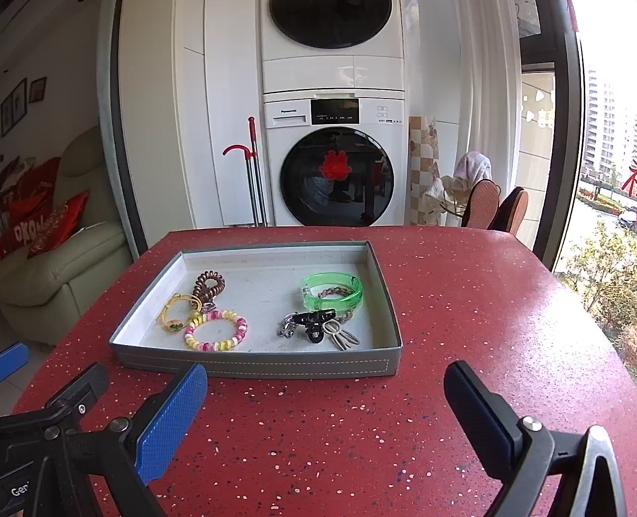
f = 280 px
> Does the point at column 399, row 304 fall at a range of less than 500 millimetres from the camera? (yes/no)
yes
> So how far away from us is the point at column 231, row 438 in this picture? Use millimetres. Just the number.
179
> Say which is nearer to the lens: the point at column 164, row 353 or the point at column 529, row 302.
point at column 164, row 353
> What's the z-distance of the point at column 459, row 204 from the camera? Use millimetres. Just the number.
917
> What's the camera's distance to the point at column 268, row 185? Use millimetres. Just the number.
1222
> Looking at this photo, what's the depth of the point at column 552, row 172? Use millimetres. Just the number.
696
